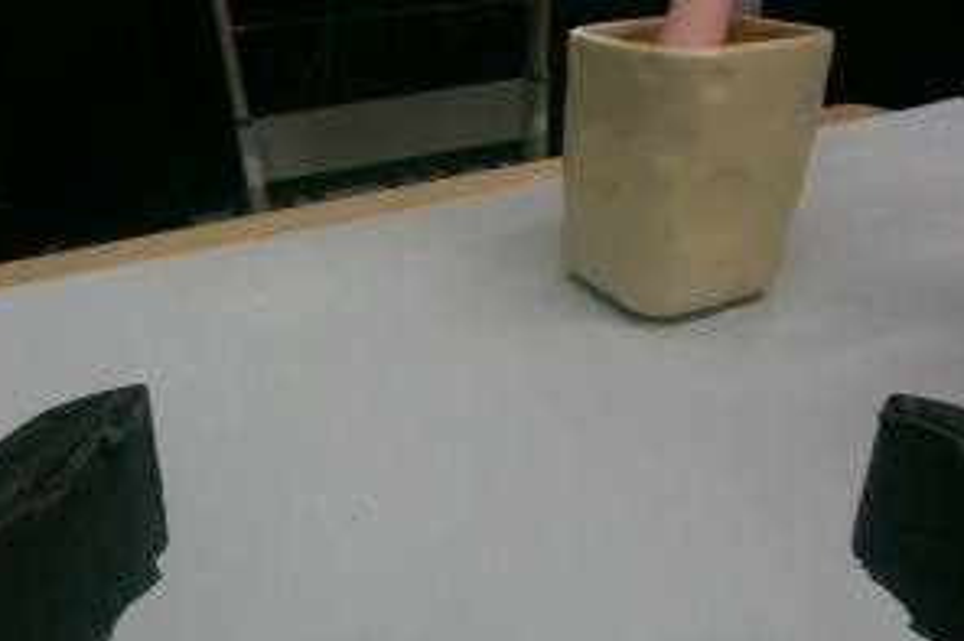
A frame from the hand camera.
The depth of the cream square cup is 25.8 centimetres.
The width across the cream square cup works out to 9.8 centimetres.
